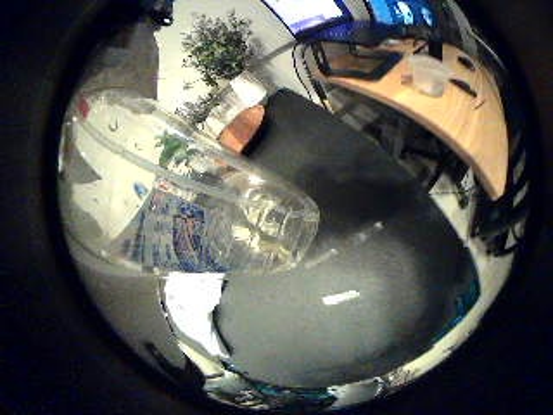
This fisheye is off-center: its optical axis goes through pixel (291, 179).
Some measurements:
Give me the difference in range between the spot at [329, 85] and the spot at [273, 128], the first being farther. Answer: ~24.5 cm
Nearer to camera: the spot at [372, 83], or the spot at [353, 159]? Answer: the spot at [353, 159]
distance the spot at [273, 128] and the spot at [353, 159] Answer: ~25.3 cm
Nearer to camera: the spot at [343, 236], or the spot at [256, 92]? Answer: the spot at [343, 236]
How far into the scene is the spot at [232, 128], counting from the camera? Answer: ~44.0 cm
